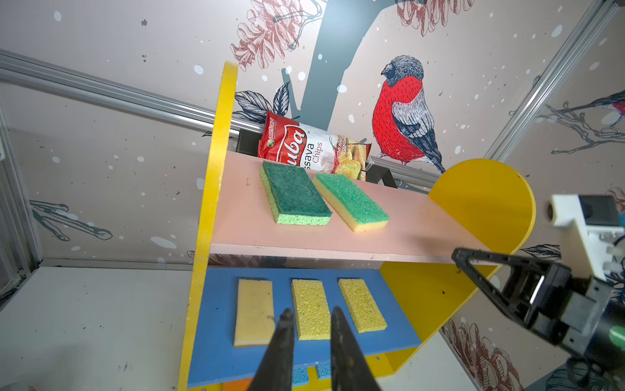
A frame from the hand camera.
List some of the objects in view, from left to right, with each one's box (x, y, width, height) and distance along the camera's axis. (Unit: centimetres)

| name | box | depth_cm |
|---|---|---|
| yellow shelf unit | [178, 62, 358, 329] | 42.3 |
| beige sponge | [234, 279, 41, 68] | 40.0 |
| red chips bag | [257, 112, 114, 69] | 45.1 |
| green and yellow sponge | [260, 161, 72, 64] | 27.6 |
| yellow sponge | [292, 280, 38, 60] | 46.2 |
| green and yellow sponge | [313, 173, 76, 59] | 31.0 |
| blue sponge | [315, 363, 16, 17] | 50.9 |
| yellow sponge | [338, 279, 49, 54] | 50.2 |

